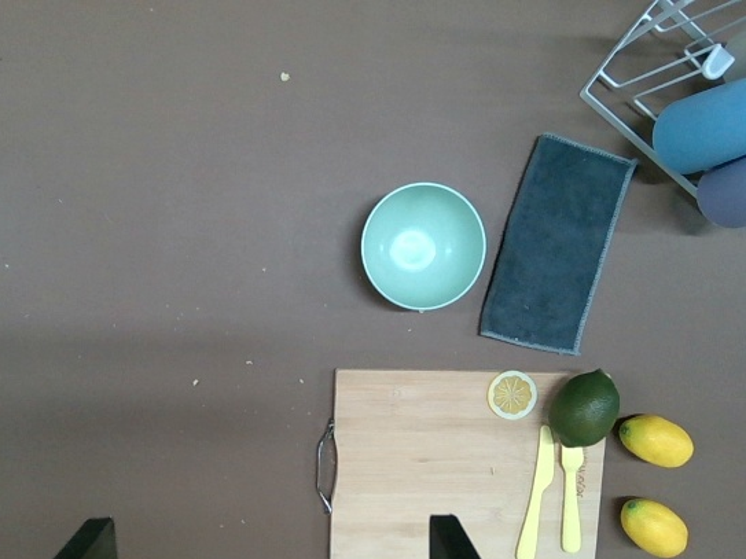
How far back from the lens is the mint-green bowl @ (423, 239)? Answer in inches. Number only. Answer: 23.6
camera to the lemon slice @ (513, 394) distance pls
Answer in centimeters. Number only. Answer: 62.1
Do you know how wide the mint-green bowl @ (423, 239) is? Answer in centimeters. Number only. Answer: 13.2
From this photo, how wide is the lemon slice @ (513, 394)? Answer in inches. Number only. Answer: 2.3
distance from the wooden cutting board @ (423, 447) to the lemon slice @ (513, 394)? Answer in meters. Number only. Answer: 0.121
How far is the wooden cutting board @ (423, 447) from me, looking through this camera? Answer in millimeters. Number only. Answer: 624
